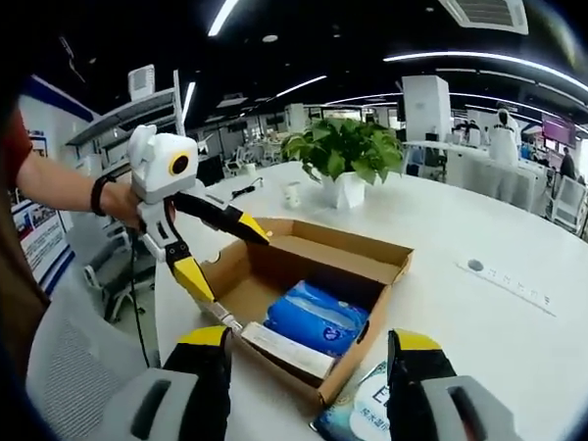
The camera is separated from the potted plant at (343, 159) by 20.8 inches.
The surface at (222, 255) lies at a distance from the potted plant at (343, 159) of about 15.1 inches.
Of the surface at (423, 108) and the surface at (446, 331), the one farther from the camera is the surface at (423, 108).
